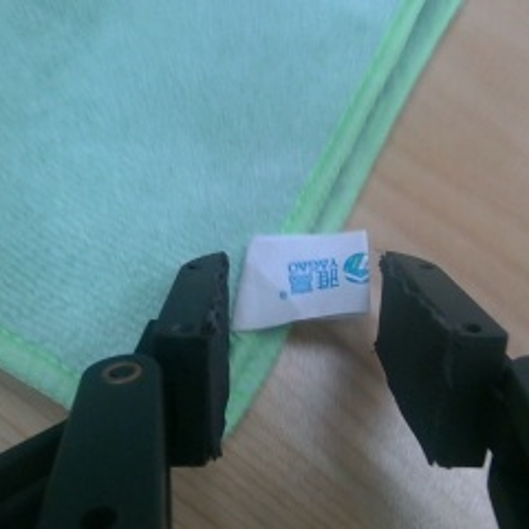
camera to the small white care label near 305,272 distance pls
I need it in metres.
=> about 0.097 m
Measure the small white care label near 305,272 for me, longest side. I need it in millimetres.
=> about 26 mm
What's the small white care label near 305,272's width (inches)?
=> about 0.7 in
